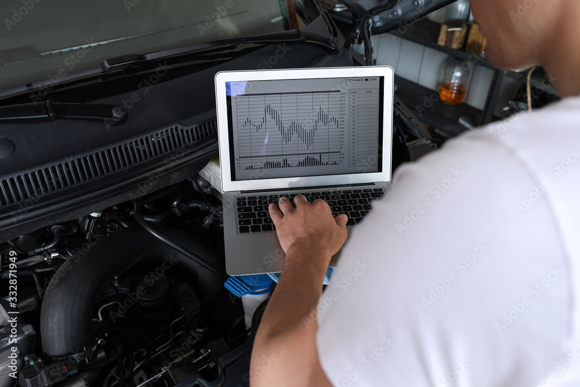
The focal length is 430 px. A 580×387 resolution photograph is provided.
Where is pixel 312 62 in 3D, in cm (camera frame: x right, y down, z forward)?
(6, -36, 117)

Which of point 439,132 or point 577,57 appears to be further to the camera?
point 439,132

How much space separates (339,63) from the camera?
47.5 inches

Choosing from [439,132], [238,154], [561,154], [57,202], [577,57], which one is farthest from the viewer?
[439,132]

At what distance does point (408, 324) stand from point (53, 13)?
1.01 metres

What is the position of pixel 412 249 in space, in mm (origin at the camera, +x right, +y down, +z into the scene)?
(106, 49, 373)

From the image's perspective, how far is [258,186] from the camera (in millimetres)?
1045

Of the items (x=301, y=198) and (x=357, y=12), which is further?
(x=357, y=12)

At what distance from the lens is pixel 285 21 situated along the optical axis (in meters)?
1.26

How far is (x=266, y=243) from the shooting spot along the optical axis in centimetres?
91

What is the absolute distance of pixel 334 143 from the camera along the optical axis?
1.05 m

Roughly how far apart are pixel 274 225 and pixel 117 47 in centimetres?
56

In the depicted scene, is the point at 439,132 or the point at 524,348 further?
the point at 439,132

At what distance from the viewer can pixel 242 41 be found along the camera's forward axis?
1106mm

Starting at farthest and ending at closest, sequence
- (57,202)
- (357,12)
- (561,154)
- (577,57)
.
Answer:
1. (357,12)
2. (57,202)
3. (577,57)
4. (561,154)

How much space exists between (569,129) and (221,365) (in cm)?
65

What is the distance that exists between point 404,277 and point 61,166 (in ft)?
2.35

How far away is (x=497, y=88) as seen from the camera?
2.35 metres

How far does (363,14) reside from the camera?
1210 millimetres

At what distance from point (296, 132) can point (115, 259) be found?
1.62ft

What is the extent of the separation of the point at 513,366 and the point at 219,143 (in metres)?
0.77

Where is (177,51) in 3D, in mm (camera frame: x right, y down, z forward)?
(-272, -341, 1032)

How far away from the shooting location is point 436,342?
1.20ft
